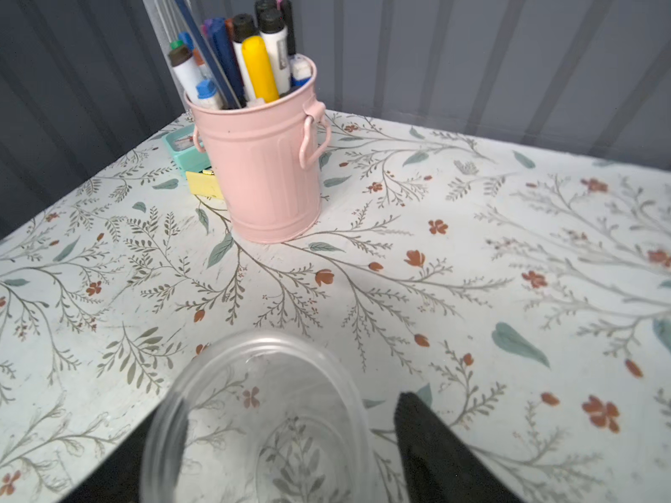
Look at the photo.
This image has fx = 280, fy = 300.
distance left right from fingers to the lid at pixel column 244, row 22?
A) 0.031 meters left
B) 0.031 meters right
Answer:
A)
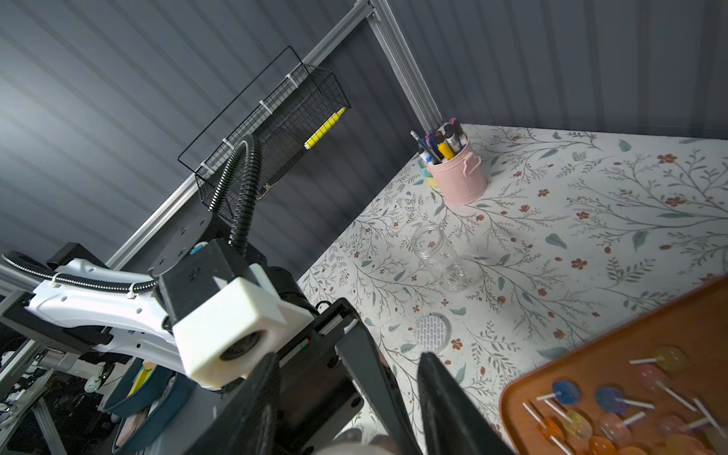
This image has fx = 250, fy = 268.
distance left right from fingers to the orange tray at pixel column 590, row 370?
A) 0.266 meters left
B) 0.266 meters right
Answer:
B)
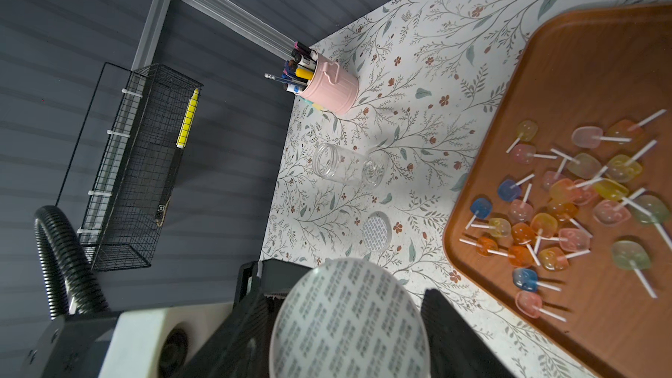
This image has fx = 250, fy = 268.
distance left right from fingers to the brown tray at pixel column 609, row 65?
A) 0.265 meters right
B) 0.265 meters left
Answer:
A)
